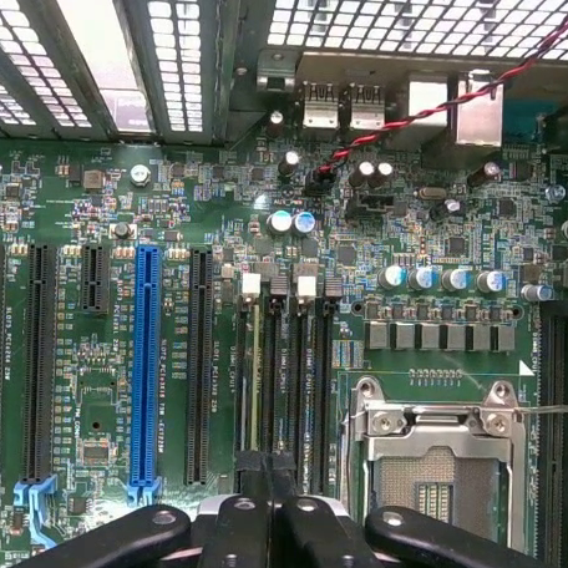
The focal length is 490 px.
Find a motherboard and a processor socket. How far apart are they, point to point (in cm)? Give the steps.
Motherboard: pixel (152, 314), depth: about 18.6 cm
Processor socket: pixel (449, 461), depth: about 19.5 cm
Gap across the image: about 13.1 cm
Depth gap = 19.5 - 18.6 = 0.9 cm
Straight-line distance = sqrt(gap across the image^2 + depth gap^2) = sqrt(13.1^2 + 0.9^2) = 13.1 cm
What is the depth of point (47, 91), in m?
0.153
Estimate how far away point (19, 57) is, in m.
0.132
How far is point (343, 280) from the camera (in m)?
0.197
